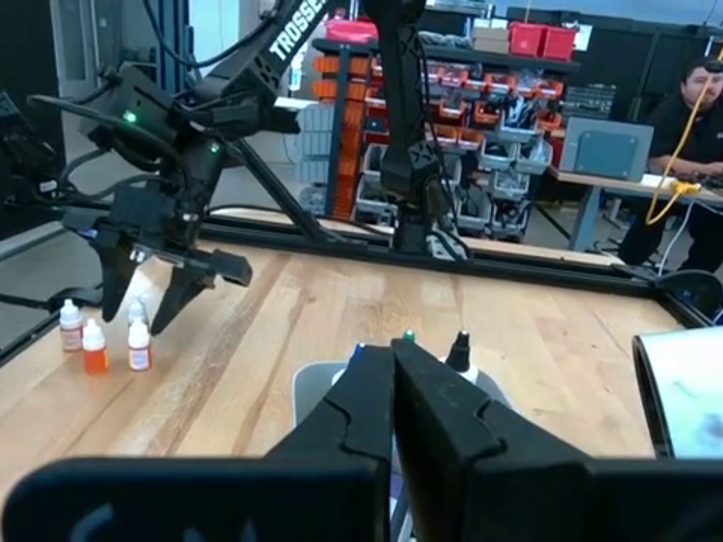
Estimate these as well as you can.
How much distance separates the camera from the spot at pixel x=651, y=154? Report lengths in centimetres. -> 242.0 cm
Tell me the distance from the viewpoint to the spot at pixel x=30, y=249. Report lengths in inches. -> 101.8 in
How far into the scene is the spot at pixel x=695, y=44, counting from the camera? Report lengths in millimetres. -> 3693 mm
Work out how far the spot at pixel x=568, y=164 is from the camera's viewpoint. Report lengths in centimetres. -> 218.0 cm
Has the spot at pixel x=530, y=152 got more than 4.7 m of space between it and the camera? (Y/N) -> N
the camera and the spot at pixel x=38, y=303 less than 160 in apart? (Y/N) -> Y
